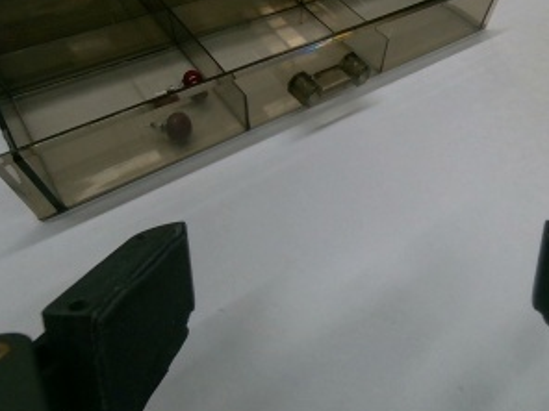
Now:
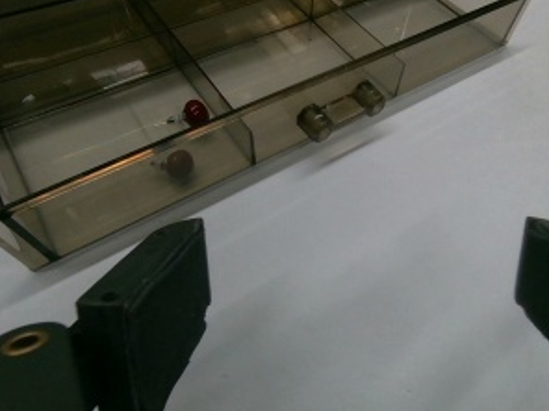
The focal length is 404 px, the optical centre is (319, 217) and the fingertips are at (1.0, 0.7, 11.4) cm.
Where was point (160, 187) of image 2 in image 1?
[160, 148]
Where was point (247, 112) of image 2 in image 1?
[239, 74]
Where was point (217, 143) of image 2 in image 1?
[214, 111]
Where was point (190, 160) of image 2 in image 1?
[188, 123]
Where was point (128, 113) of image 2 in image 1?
[130, 86]
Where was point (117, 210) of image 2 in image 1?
[120, 166]
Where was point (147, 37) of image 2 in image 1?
[146, 15]
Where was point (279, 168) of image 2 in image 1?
[273, 133]
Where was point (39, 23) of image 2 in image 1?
out of view
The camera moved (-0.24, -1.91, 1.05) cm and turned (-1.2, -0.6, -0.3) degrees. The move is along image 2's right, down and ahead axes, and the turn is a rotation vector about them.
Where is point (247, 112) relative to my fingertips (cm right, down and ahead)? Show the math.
In image 1: (239, 74)
Lens distortion: small
Without the rotation = (239, 74) rotated by (1.2, 0.6, 0.3) degrees = (244, 64)
Shift in y = 64 - 112 = -48 px
Pixels from centre = 64 - 217 = -153 px
Depth = (focal length * move down - pixels from centre * move ahead) / shift = (404 * (-1.91) - (-153) * 1.05) / (-48) = (-771.64 - (-160.65)) / (-48) = -610.99 / (-48) = 12.7 cm
Right of the camera = (x - centre x) * depth / focal length = (247 - 319) * 12.7 / 404 = -2.3 cm
Down from the camera = (y - centre y) * depth / focal length = (112 - 217) * 12.7 / 404 = -3.3 cm
From the fingertips = (right, down, depth) - fingertips = (-2.3, -3.3, 12.7) - (1.0, 0.7, 11.4) = (-3.3, -4.0, 1.3) cm
Is that point where the fingertips would close? no
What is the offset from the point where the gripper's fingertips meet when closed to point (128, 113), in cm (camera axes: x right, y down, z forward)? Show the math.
In image 1: (130, 86)
Lens distortion: small
Without the rotation = (130, 86) rotated by (1.2, 0.6, 0.3) degrees = (135, 76)
Shift in y = 76 - 113 = -37 px
Pixels from centre = 76 - 217 = -141 px
Depth = (focal length * move down - pixels from centre * move ahead) / shift = (404 * (-1.91) - (-141) * 1.05) / (-37) = (-771.64 - (-148.05)) / (-37) = -623.59 / (-37) = 16.9 cm
Right of the camera = (x - centre x) * depth / focal length = (128 - 319) * 16.9 / 404 = -8.0 cm
Down from the camera = (y - centre y) * depth / focal length = (113 - 217) * 16.9 / 404 = -4.4 cm
From the fingertips = (right, down, depth) - fingertips = (-8.0, -4.4, 16.9) - (1.0, 0.7, 11.4) = (-9.0, -5.1, 5.5) cm
Is that point where the fingertips would close? no
